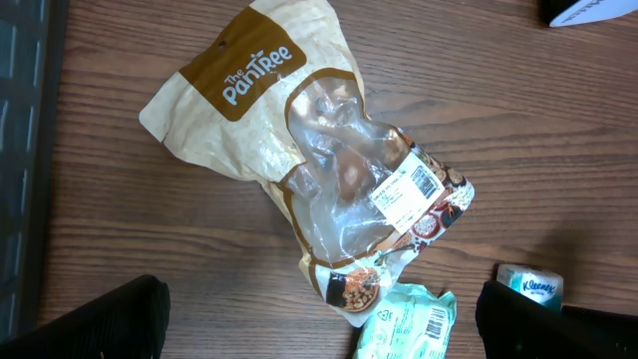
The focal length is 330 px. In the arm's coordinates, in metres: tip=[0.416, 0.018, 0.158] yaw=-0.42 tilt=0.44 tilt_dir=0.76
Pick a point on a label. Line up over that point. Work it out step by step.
Label: at (407, 189)
Going straight down, the gripper lands at: (284, 218)
Gap right in the image: about 0.087 m
Gap up in the image: about 0.020 m
Image right, in the arm's axes = (cos(yaw), sin(yaw)) = (cos(-0.42), sin(-0.42)) = (0.913, -0.408)
Image up, in the arm's axes = (-sin(yaw), cos(yaw)) = (0.408, 0.913)
Move = gap right * image right + gap up * image up = 0.087 * (0.913, -0.408) + 0.020 * (0.408, 0.913) = (0.088, -0.017) m
Target = tip + move = (0.416, 0.018) + (0.088, -0.017) = (0.504, 0.001) m
Length of the move = sqrt(0.088^2 + (-0.017)^2) = 0.090 m
Lined up to begin with (within 0.02 m)? 0.090 >= 0.02, so no
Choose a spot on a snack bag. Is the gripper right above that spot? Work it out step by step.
Snack bag: at (268, 110)
Going straight down, the gripper lands at: (284, 218)
Gap right in the image: about -0.011 m
Gap up in the image: about 0.072 m
Image right, in the arm's axes = (cos(yaw), sin(yaw)) = (cos(-0.42), sin(-0.42)) = (0.913, -0.408)
Image up, in the arm's axes = (-sin(yaw), cos(yaw)) = (0.408, 0.913)
Move = gap right * image right + gap up * image up = -0.011 * (0.913, -0.408) + 0.072 * (0.408, 0.913) = (0.019, 0.070) m
Target = tip + move = (0.416, 0.018) + (0.019, 0.070) = (0.435, 0.088) m
Length of the move = sqrt(0.019^2 + 0.070^2) = 0.073 m
Lined up (within 0.02 m)? 0.073 >= 0.02, so no
